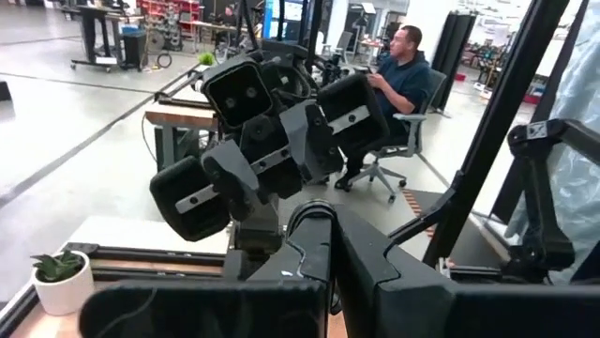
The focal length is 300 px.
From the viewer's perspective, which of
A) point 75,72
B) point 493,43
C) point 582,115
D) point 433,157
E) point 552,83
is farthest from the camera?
point 493,43

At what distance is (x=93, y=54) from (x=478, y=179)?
5.712 m

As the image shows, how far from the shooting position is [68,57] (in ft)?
15.829

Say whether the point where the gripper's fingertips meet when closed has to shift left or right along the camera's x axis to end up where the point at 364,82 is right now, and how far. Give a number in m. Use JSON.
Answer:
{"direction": "right", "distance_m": 0.039}

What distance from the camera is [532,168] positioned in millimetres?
696

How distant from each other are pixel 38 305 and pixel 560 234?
1.021 m

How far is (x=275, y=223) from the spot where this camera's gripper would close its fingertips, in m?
0.455

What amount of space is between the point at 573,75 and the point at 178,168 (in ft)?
7.599

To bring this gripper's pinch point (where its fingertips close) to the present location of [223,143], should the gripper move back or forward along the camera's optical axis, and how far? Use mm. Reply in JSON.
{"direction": "forward", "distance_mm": 116}

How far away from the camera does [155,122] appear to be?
4.908 feet

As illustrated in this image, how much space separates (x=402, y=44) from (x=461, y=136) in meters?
2.672

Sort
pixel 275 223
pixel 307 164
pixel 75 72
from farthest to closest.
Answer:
pixel 75 72, pixel 275 223, pixel 307 164

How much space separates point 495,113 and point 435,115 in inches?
200.77

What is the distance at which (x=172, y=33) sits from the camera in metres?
4.946

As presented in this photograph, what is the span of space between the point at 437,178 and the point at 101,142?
11.208ft

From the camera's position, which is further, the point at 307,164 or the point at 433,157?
the point at 433,157

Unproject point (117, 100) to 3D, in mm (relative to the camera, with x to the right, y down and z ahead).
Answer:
(-2373, -907, 3877)

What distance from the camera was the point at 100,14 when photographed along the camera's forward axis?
4521 mm

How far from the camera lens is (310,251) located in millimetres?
71

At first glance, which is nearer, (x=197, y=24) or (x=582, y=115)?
(x=582, y=115)

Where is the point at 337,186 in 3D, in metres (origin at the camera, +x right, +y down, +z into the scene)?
(0.327, 0.139, 2.835)

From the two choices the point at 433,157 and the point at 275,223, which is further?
the point at 433,157

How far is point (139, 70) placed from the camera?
4.863 metres

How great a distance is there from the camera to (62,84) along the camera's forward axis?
13.340ft

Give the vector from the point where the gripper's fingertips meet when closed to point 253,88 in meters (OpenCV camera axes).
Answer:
(-0.050, -0.087, 0.140)

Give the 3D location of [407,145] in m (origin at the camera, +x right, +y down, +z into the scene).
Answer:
(0.915, -0.229, 2.632)

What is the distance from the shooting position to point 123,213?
2.041 meters
